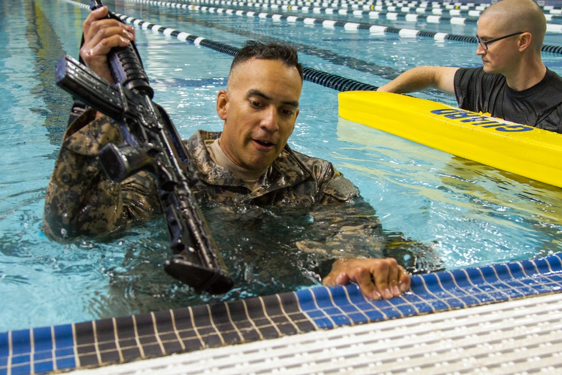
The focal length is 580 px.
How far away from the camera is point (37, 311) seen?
197cm

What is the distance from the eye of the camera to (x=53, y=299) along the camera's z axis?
2.04 meters

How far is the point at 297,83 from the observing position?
227 cm

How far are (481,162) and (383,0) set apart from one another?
50.6 feet

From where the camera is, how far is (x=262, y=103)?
7.30ft

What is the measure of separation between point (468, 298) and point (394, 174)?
6.35ft

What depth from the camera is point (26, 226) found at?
8.38ft

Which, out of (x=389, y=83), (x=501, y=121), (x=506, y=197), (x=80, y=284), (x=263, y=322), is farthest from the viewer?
(x=389, y=83)

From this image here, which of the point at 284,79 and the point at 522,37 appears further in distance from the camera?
the point at 522,37

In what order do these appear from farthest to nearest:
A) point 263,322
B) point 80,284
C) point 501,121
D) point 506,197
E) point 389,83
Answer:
point 389,83 > point 501,121 > point 506,197 > point 80,284 > point 263,322

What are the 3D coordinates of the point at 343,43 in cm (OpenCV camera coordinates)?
(107, -247, 1003)

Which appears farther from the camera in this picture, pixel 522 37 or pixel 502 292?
pixel 522 37

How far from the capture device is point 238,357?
5.03 feet

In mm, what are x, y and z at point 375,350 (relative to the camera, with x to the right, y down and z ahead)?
(257, 445, 1597)

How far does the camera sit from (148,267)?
2078 mm

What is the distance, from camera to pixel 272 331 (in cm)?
164

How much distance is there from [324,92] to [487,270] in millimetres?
4457

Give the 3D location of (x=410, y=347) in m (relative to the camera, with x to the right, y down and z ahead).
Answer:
(0.36, 0.44, 1.62)

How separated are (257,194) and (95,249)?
660 mm

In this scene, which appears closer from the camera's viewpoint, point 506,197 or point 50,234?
point 50,234

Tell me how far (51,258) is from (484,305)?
1.57 metres

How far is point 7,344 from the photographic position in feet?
5.00

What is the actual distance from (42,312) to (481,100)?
3.58m
